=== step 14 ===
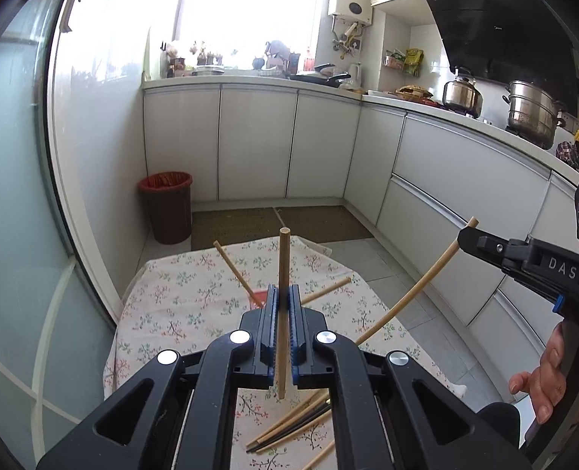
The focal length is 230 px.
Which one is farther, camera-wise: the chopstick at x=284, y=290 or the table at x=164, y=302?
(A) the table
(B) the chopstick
(A) the table
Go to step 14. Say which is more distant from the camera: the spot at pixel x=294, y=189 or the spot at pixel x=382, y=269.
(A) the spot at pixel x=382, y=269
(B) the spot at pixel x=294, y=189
(B) the spot at pixel x=294, y=189
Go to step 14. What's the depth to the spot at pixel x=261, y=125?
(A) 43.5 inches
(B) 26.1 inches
(A) 43.5 inches
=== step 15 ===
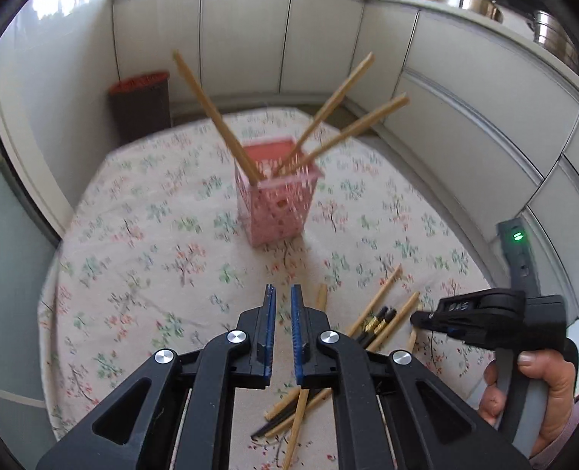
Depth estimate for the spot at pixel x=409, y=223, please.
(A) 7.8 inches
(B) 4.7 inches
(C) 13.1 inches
(C) 13.1 inches
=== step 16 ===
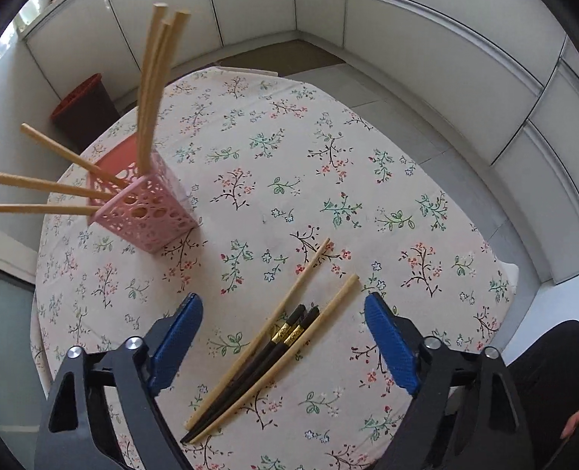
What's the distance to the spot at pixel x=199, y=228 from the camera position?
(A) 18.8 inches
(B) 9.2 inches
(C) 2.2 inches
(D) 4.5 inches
(B) 9.2 inches
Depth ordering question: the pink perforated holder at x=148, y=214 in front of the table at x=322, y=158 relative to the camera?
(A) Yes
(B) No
(A) Yes
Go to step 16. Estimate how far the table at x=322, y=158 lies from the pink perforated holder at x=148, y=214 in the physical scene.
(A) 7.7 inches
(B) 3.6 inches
(A) 7.7 inches
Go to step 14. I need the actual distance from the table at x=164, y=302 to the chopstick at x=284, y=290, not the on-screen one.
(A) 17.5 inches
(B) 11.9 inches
(A) 17.5 inches
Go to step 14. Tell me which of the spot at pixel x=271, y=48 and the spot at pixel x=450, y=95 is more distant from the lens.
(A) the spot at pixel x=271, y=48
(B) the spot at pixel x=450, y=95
(A) the spot at pixel x=271, y=48
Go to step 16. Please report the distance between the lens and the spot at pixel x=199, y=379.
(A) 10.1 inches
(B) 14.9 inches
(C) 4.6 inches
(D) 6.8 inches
(D) 6.8 inches
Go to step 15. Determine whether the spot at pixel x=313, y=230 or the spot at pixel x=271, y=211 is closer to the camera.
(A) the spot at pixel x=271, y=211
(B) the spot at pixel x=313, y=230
(A) the spot at pixel x=271, y=211
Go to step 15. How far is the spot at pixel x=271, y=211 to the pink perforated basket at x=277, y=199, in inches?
0.7 inches
